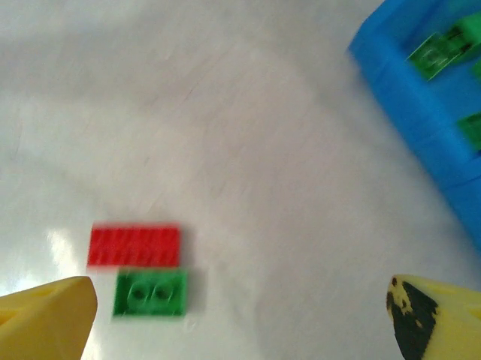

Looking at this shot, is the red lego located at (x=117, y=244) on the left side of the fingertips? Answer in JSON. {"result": true}
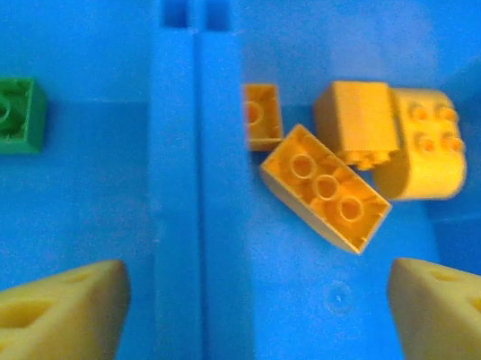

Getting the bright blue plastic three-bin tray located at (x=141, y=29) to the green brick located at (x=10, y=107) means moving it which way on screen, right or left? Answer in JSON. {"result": "left"}
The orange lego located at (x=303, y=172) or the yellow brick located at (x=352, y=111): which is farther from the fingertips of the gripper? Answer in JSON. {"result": "yellow brick"}
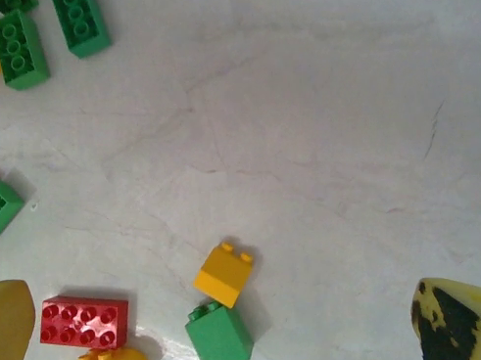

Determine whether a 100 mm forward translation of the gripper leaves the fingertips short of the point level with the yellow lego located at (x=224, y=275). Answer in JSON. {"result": true}
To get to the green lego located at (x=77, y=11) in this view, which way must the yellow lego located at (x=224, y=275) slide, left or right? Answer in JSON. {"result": "left"}
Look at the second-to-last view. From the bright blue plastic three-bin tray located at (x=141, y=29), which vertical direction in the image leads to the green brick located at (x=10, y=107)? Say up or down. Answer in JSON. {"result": "down"}
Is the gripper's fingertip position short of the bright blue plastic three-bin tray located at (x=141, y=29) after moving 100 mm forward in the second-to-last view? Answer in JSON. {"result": false}
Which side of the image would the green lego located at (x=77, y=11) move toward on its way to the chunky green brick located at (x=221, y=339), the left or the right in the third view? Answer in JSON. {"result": "right"}
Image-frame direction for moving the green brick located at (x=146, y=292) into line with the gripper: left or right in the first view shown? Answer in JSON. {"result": "right"}
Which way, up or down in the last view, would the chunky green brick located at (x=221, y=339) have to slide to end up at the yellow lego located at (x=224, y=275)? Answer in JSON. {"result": "up"}
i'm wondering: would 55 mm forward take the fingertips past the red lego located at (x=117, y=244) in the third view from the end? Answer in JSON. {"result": false}
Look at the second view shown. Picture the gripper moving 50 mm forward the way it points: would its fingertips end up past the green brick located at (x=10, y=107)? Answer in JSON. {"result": false}
